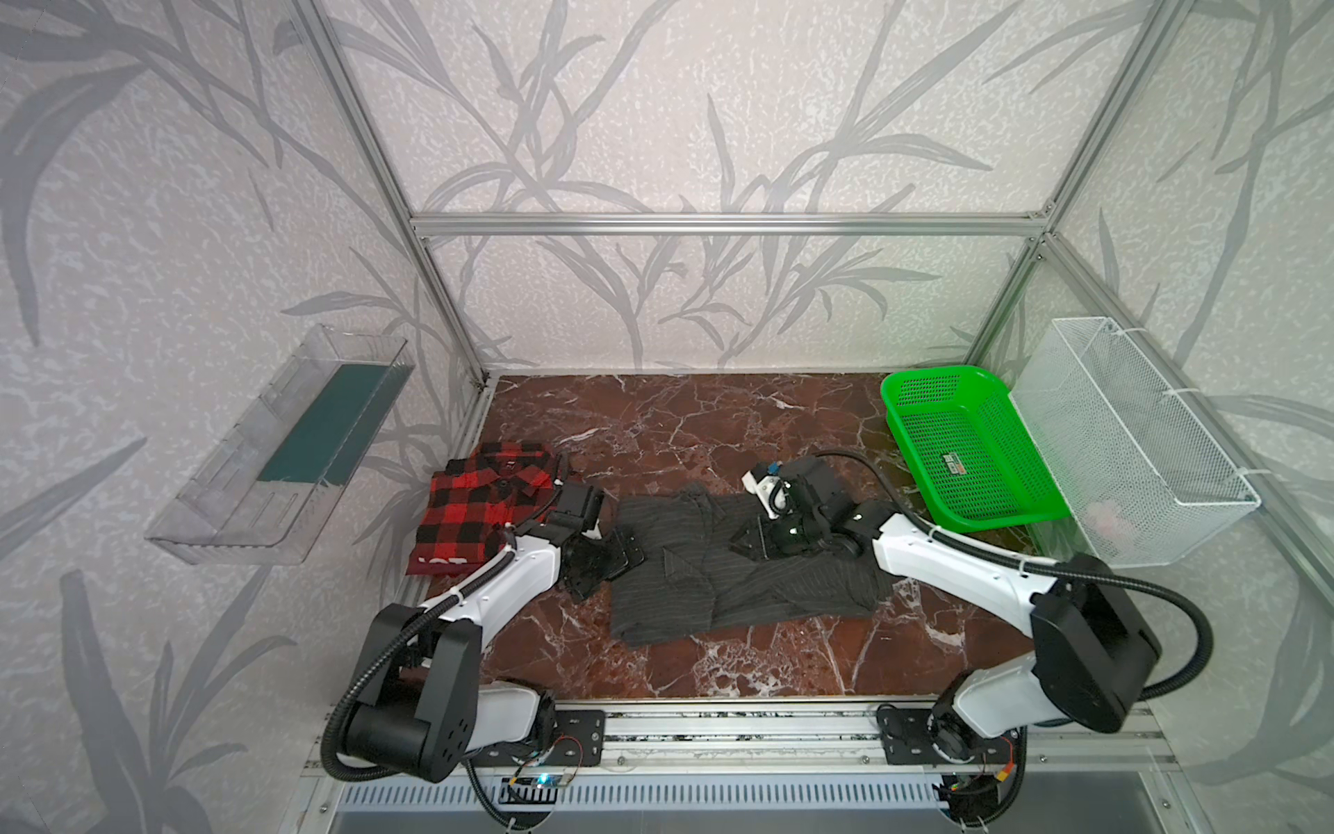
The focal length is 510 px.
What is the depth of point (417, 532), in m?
0.917
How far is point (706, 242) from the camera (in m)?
1.030
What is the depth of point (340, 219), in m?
0.820
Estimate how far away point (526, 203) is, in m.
0.960
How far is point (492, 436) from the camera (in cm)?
113.6
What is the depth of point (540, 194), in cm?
94.9
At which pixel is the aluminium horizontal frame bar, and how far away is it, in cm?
(491, 222), 95.8 cm
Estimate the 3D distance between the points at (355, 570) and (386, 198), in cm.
64.6
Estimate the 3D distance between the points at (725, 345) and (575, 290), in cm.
36.7
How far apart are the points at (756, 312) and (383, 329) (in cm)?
75.0
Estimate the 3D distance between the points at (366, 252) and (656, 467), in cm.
65.1
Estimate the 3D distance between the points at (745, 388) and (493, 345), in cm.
60.7
